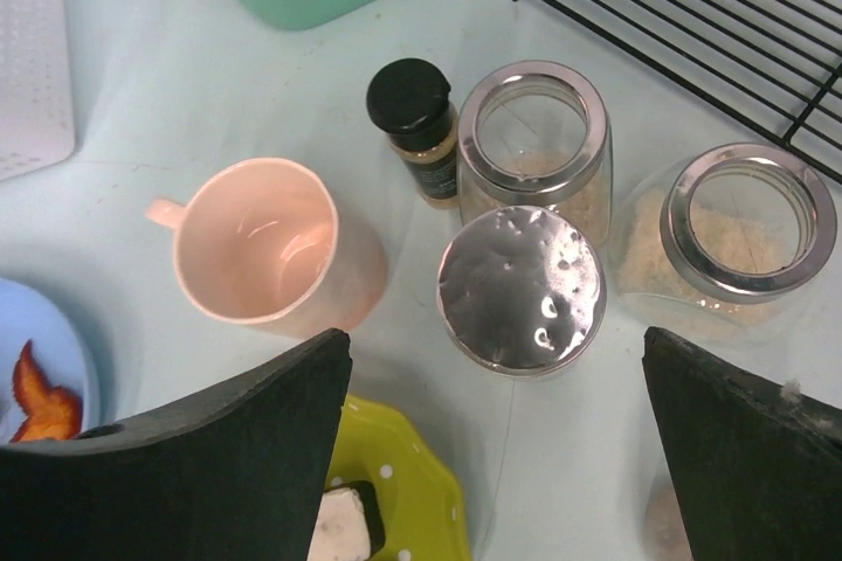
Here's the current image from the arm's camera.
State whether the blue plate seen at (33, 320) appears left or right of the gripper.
Left
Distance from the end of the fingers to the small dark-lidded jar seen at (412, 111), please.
137 millimetres
